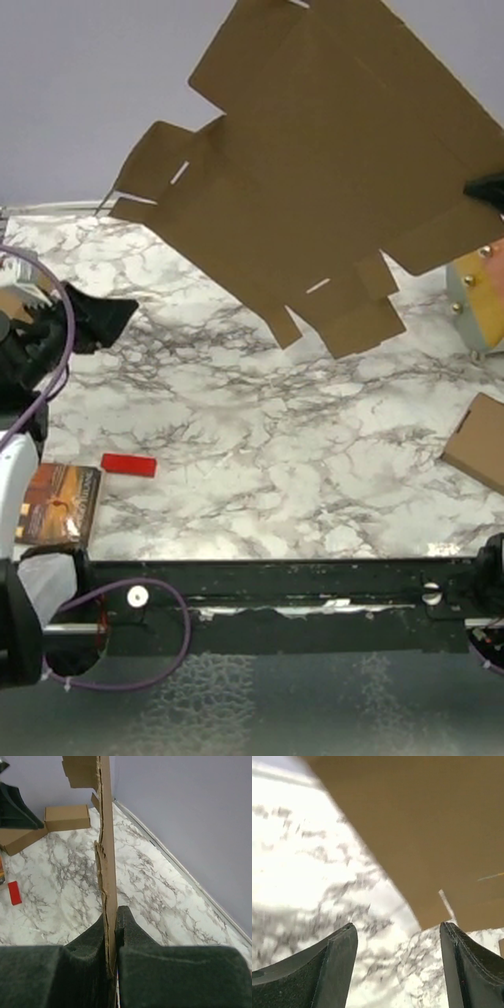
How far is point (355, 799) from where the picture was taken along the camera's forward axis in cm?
26.0

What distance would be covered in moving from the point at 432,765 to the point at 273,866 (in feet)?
0.975

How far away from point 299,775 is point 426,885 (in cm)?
39.7

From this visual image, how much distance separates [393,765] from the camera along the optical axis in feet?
0.772

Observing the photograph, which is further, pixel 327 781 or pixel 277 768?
pixel 277 768

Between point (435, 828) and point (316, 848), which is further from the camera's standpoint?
point (316, 848)

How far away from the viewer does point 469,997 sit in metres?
0.076

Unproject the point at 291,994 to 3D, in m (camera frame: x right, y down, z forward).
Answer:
(-0.022, 0.029, 0.068)

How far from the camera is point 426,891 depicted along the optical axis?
36.7 cm

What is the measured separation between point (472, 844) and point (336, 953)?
243mm

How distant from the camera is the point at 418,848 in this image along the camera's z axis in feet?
1.005

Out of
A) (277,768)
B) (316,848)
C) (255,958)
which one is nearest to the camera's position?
(255,958)

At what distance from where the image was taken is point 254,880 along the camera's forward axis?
0.394 meters

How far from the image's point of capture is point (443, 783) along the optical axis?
245 mm

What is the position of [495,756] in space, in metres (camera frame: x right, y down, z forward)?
(0.106, -0.114, 0.223)

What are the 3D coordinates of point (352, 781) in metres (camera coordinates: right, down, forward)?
(-0.023, -0.094, 0.246)

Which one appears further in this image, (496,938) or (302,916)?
(496,938)

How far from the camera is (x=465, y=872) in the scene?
1.091 feet

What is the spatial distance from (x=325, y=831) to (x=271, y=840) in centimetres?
11.1

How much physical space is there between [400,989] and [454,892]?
0.618ft

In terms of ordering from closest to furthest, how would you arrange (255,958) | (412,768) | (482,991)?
(482,991)
(412,768)
(255,958)

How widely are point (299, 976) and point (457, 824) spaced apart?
0.248 metres

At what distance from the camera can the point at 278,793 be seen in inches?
20.35
